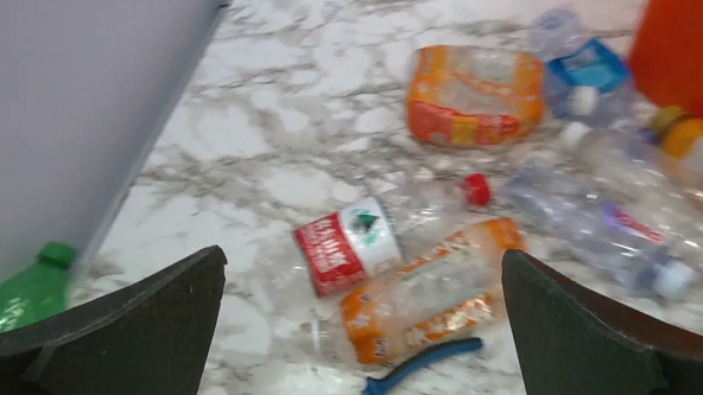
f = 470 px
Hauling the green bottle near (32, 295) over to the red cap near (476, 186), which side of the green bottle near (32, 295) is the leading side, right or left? Right.
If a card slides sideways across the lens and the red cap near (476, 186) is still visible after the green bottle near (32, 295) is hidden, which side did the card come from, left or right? Left.
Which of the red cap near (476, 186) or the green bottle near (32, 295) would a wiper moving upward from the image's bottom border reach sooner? The green bottle.
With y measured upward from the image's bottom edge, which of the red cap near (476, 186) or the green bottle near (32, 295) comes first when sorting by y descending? The red cap.
